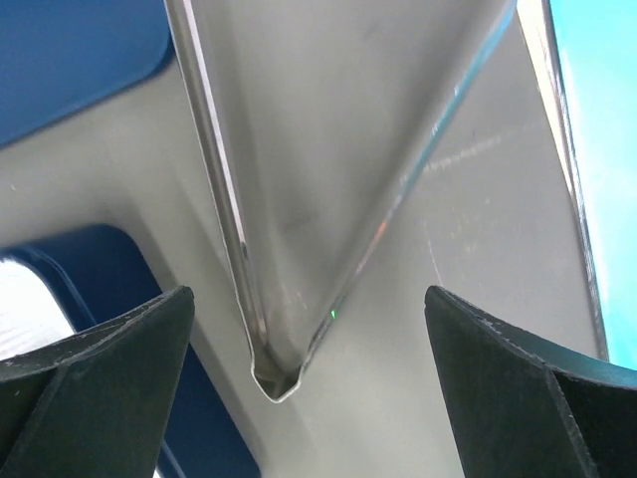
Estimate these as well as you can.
Measured from the camera, is the point at column 314, row 177 farther than the point at column 317, row 449? no
Compare the depth of the point at column 242, row 451 and the point at column 278, row 66. Which is farther? point at column 242, row 451
Between the point at column 278, row 66 and the point at column 443, row 418, how far is it (centimetres)? A rough figure will do. Digits only. 20
So how far away from us is the point at column 443, row 418 in this picture (centimetres)? A rough figure will do. Digits only. 21
The point at column 111, row 208 and the point at column 546, row 359: which one is nearer to the camera? point at column 546, row 359
how far apart the point at column 111, row 208 and the point at column 546, row 359
[centimetres] A rough figure will do. Digits only. 20
